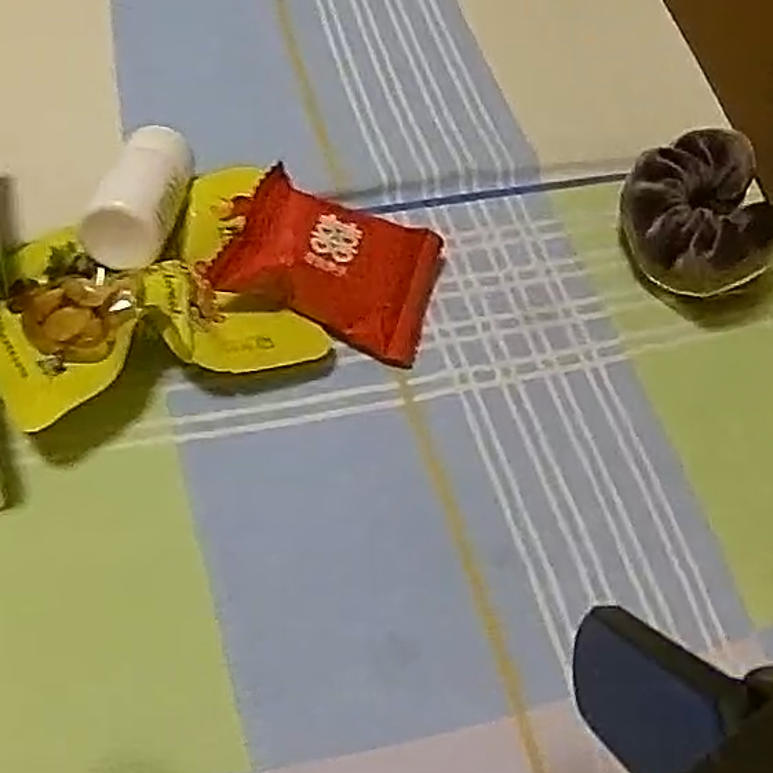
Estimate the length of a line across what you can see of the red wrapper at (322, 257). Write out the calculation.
Actual span ~ 6.2 cm
Opposite edges: (244, 224), (426, 303)
Span in the image = sqrt((426 - 244)**2 + (303 - 224)**2) = 198 px
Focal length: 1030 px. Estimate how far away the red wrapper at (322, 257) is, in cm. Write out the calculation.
Distance from the camera = focal length * actual span / span in the image = 1030 * 6.2 / 198 = 32.3 cm
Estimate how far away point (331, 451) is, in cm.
29.9
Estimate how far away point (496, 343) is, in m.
0.321
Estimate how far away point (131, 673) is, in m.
0.260
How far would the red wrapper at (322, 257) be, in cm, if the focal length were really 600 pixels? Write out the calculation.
Distance from the camera = focal length * actual span / span in the image = 600 * 6.2 / 198 = 18.8 cm
